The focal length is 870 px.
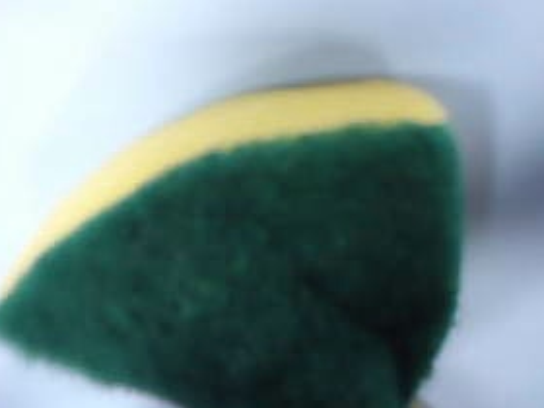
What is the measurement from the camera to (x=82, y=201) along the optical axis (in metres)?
0.143

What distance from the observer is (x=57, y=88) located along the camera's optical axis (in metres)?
0.135

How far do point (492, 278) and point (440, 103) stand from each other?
36mm

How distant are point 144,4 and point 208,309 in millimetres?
44

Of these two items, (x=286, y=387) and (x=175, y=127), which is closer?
(x=286, y=387)

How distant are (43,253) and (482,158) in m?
0.072

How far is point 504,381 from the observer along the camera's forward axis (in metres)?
0.164

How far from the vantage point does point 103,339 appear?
133mm

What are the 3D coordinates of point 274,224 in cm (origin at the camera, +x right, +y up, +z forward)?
(0.0, -0.3, 12.3)

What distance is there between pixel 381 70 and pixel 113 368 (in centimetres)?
6.0

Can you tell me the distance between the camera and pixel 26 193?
145 millimetres

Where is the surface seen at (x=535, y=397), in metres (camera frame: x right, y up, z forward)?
(0.051, -0.038, 0.166)

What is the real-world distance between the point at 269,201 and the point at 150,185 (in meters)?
0.017

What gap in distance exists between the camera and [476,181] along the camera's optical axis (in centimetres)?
14.1

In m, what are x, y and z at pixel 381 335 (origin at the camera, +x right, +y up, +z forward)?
(0.016, -0.019, 0.123)

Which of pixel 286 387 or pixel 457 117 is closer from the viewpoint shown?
pixel 286 387

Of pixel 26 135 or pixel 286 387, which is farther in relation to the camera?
pixel 26 135

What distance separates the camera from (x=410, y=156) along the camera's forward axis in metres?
0.125

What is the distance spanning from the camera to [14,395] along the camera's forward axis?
16.8 centimetres

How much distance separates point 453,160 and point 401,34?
20 mm

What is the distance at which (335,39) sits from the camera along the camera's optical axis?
13.0 centimetres
